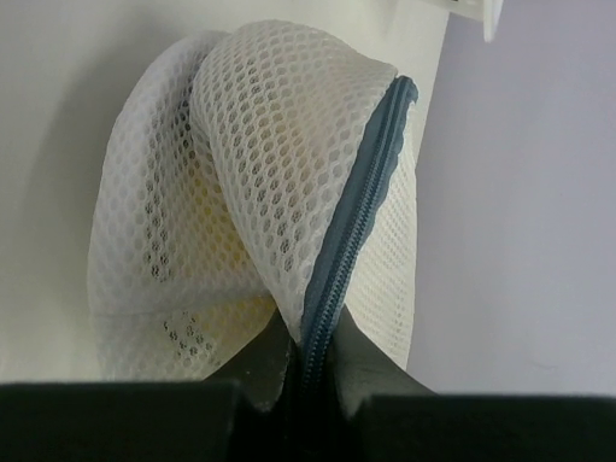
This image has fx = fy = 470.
[request] Distance of the surface at <223, 356> from the lens?
[reply] roughly 0.136 m
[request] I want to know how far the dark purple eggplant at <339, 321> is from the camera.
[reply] dark purple eggplant not found
[request] Where in the image can you see the laundry bag?
[reply] <273, 152>
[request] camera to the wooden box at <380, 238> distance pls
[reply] not in frame
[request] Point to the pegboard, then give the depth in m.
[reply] no pegboard in this image
[request] How far away does the surface at <176, 123> sit from the point where this was shot?
[reply] roughly 0.140 m
